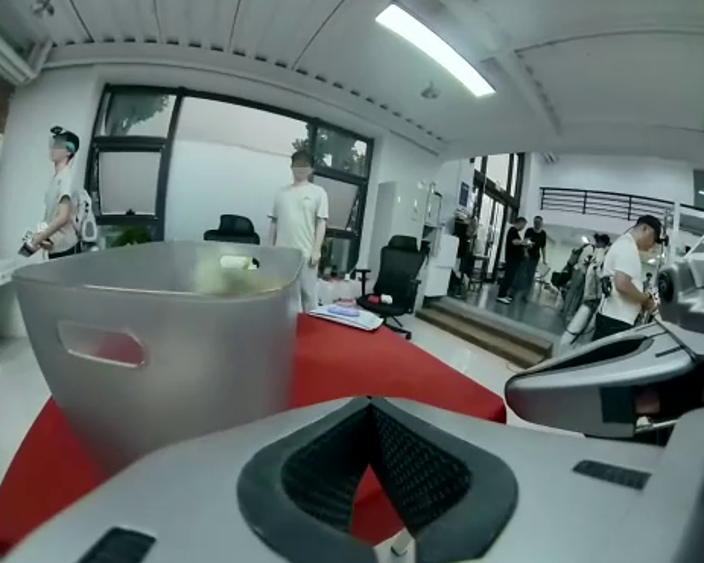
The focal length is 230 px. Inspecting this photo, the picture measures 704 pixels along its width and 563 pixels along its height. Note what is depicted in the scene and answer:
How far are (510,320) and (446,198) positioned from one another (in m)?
2.028

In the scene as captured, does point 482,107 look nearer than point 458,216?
Yes

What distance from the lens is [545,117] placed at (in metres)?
1.682

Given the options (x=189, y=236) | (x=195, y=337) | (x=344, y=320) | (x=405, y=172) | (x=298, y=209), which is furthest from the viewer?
(x=405, y=172)

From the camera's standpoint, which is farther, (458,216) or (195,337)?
(458,216)

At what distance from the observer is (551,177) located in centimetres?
451.5

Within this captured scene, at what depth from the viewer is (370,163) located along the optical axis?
10.507ft

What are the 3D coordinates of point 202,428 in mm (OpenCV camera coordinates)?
(-103, 99, 127)

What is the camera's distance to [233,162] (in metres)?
2.368

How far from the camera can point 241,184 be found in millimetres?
2475

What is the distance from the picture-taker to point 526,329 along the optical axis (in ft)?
8.383

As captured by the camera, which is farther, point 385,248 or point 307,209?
point 385,248

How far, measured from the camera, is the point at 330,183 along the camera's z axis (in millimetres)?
3072

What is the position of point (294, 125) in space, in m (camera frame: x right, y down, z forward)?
(-0.753, -1.991, 2.601)

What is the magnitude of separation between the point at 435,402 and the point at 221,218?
6.130 feet

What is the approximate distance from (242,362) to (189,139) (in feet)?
10.066

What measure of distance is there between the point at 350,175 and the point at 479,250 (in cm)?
344.7

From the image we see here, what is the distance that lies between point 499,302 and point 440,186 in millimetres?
2337

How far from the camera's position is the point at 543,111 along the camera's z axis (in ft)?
5.262

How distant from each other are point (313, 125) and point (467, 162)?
301.7 cm

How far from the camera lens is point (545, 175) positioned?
15.268 ft

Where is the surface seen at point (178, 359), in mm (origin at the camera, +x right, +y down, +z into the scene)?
(-97, 43, 109)

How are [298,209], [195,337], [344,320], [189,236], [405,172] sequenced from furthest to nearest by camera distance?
[405,172] → [189,236] → [298,209] → [344,320] → [195,337]
